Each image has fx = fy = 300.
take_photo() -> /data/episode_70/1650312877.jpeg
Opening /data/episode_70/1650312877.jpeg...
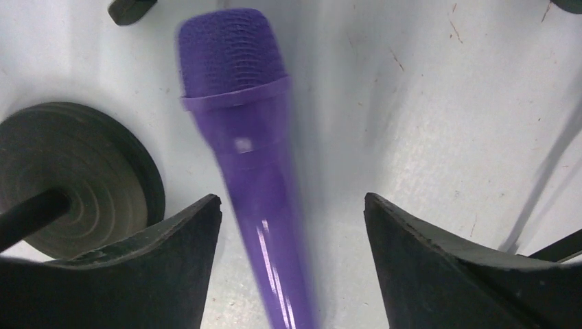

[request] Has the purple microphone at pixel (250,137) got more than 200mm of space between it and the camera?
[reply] No
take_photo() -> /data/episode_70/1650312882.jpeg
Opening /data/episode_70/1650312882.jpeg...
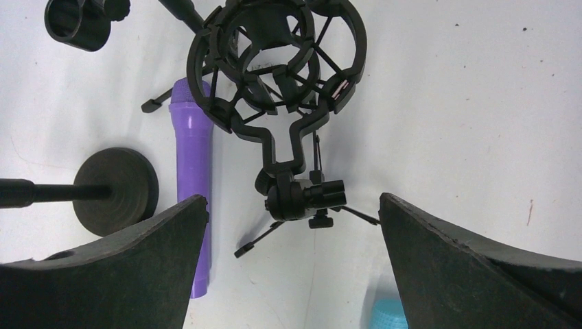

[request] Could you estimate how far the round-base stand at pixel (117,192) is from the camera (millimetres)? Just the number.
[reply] 341
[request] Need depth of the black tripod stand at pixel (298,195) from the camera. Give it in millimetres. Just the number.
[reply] 133
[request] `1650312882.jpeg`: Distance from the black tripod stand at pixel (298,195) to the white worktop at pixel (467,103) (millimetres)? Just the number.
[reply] 255
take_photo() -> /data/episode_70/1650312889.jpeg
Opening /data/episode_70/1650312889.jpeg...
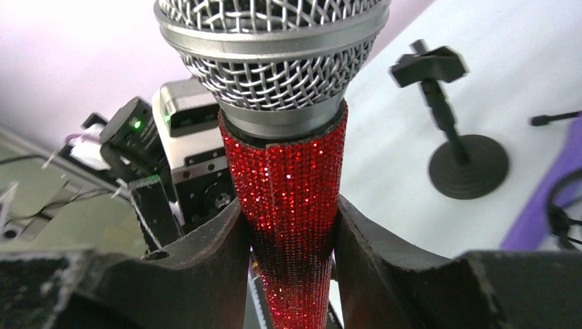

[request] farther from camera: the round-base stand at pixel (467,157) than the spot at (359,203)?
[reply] No
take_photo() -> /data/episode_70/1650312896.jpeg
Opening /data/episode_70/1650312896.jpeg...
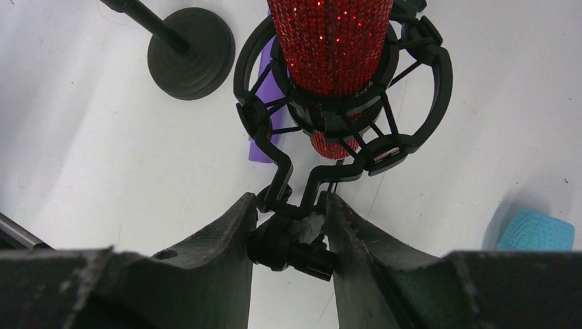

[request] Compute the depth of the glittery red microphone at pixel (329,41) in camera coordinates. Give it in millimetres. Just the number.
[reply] 91
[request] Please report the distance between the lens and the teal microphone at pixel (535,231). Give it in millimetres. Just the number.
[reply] 228
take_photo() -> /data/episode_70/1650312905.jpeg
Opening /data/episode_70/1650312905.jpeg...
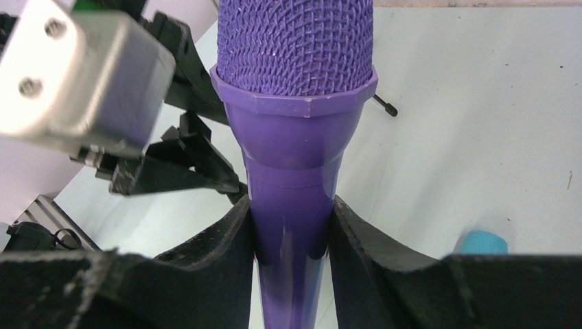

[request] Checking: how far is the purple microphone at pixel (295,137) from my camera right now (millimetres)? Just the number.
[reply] 79
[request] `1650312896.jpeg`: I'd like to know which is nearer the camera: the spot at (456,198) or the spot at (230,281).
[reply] spot at (230,281)
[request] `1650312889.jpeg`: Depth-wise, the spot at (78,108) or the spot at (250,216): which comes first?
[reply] spot at (250,216)
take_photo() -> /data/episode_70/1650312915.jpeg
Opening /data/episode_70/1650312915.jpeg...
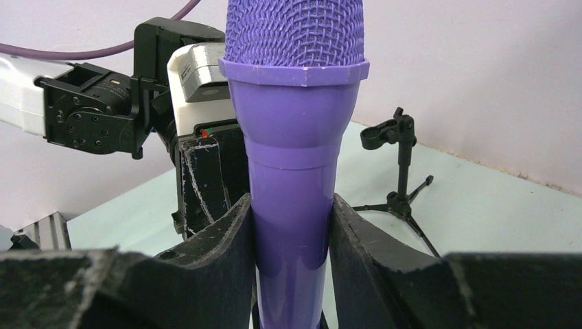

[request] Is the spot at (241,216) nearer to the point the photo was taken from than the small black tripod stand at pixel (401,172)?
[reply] Yes
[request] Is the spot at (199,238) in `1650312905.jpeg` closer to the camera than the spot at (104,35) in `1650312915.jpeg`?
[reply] Yes
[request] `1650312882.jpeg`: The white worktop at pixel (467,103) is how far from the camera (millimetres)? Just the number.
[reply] 300
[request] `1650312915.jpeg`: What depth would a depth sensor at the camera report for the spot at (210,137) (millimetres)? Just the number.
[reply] 191
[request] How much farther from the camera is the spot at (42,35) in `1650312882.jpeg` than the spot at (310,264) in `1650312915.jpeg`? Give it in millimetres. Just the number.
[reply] 280
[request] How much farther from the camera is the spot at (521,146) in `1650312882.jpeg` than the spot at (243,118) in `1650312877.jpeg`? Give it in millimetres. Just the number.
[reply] 169
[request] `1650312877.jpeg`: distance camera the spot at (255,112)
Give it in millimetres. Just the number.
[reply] 120
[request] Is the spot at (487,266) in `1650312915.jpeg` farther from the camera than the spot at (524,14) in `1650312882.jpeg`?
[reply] No
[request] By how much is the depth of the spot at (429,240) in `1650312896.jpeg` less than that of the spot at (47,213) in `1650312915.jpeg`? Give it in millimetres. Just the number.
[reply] 397
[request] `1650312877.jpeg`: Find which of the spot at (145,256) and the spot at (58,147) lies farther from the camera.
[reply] spot at (58,147)
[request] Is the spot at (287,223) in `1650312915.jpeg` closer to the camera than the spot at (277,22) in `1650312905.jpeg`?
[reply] No
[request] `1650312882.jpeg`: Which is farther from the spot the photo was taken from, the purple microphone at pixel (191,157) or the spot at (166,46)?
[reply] spot at (166,46)
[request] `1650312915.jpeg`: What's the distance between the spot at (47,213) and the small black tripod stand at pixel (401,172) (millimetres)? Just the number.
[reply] 777
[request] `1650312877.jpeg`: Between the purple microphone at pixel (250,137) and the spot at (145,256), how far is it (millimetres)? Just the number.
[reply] 64
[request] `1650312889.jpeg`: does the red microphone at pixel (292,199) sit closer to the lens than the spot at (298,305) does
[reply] Yes
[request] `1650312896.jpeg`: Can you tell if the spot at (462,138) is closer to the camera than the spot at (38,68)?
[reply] Yes
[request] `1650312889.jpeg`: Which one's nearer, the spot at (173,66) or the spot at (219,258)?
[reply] spot at (219,258)
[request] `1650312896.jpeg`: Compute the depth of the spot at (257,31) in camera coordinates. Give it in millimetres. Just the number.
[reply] 147
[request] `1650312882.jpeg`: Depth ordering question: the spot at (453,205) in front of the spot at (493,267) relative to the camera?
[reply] No
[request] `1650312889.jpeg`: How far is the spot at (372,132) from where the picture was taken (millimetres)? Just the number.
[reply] 617
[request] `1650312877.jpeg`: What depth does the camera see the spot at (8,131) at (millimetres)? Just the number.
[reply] 164
